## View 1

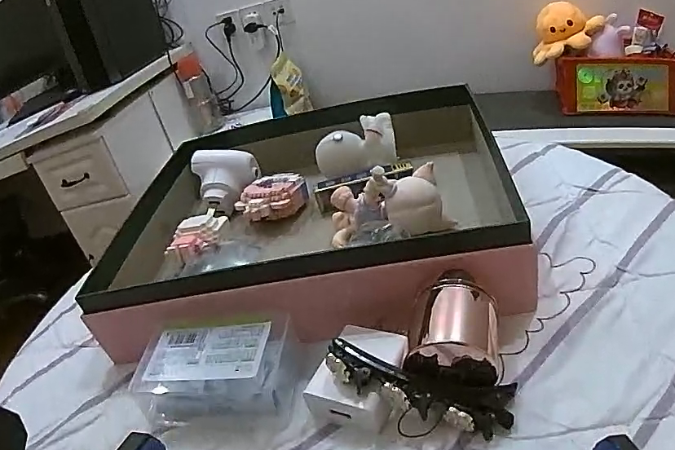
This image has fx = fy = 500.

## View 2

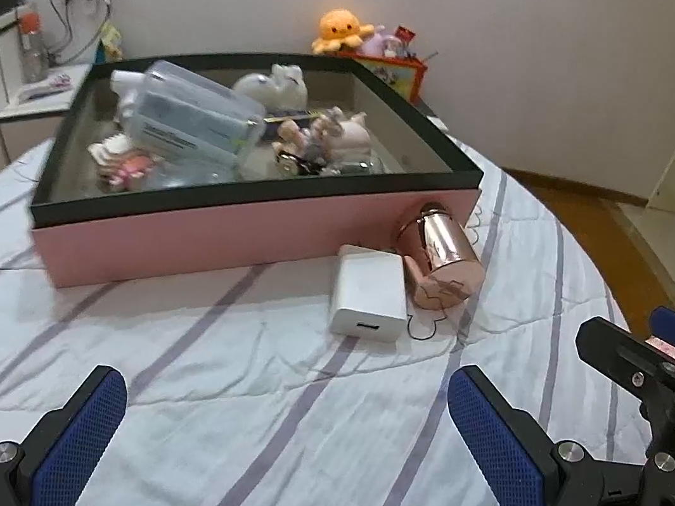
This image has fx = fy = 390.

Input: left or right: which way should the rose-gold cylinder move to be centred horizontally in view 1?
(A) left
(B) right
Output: (A)
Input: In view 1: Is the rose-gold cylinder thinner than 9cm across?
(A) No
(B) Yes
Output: (B)
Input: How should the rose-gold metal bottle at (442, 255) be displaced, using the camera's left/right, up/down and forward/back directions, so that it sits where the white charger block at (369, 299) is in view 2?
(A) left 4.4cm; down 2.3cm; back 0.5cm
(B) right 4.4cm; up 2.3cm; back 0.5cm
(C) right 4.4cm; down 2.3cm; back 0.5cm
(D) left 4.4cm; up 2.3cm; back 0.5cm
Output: (A)
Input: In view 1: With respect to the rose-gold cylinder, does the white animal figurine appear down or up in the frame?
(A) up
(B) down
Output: (A)
